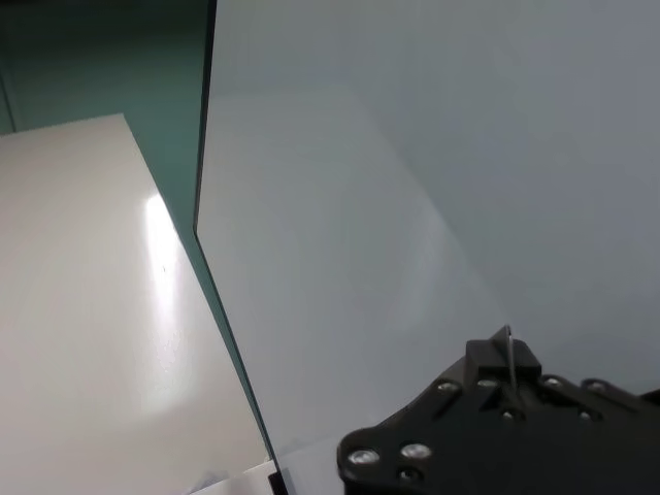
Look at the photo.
Which one is less deep in the scene, the surface at [256, 228] or the surface at [44, 20]?
Answer:
The surface at [256, 228].
camera to the surface at [80, 433] distance pls
Answer:
1165 mm.
Report the point-to-point distance between the surface at [80, 433] and the surface at [59, 130].
Answer:
896 mm.
Now find how far the surface at [256, 228] is from the surface at [519, 166].
Answer:
444 mm.
What distance is there between the surface at [187, 384] and the surface at [317, 339]?
Answer:
764 mm.
Identify whichever of the surface at [317, 339] and the surface at [519, 166] lies farther from the camera.
Answer:
The surface at [317, 339].
distance from camera to the surface at [187, 384]?
Answer:
1269 mm.
